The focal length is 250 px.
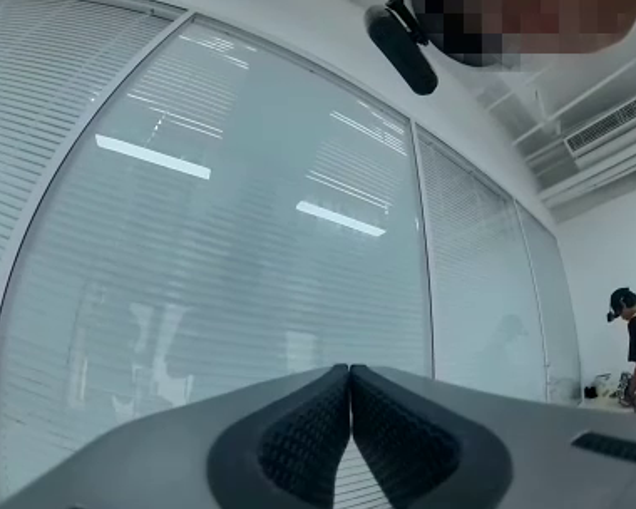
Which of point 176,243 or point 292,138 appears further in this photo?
point 292,138

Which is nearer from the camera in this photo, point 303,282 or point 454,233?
point 303,282

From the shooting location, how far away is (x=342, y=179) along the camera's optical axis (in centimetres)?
75.3

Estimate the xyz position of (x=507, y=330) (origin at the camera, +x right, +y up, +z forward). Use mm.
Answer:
(841, -353, 929)

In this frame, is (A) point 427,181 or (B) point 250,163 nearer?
(B) point 250,163

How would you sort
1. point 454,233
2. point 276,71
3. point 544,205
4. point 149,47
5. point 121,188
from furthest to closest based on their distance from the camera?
1. point 544,205
2. point 454,233
3. point 276,71
4. point 149,47
5. point 121,188

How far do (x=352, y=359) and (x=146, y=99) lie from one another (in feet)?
2.77

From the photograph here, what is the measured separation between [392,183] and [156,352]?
2.754 ft

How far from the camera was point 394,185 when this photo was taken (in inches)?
33.85

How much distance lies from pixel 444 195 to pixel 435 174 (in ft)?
0.34

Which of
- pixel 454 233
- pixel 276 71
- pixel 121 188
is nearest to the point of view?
pixel 121 188

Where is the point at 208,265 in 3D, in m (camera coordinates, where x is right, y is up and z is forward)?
(-0.229, -0.024, 0.512)

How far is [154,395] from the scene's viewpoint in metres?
0.39

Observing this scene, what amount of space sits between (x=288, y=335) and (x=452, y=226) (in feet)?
2.62

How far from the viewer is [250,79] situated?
2.347 feet

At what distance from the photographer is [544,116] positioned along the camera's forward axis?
1.62 m

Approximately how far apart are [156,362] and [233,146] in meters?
0.53

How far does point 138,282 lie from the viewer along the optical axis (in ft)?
1.44

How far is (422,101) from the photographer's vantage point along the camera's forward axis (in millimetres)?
1215

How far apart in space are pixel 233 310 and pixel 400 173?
0.76m

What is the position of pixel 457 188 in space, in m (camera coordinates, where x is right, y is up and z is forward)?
(0.672, 0.320, 1.085)

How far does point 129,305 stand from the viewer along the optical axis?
1.377 ft

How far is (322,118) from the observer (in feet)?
2.63
